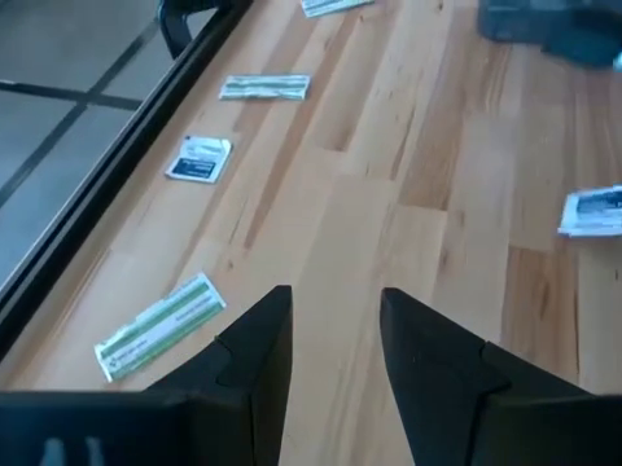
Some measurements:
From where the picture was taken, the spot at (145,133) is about 39.9cm away.
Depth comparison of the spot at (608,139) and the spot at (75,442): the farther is the spot at (608,139).
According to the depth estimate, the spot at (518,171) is 33.5cm from the camera.
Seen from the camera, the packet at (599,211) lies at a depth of 28.7cm.
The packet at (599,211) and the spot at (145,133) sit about 38.0cm from each other.
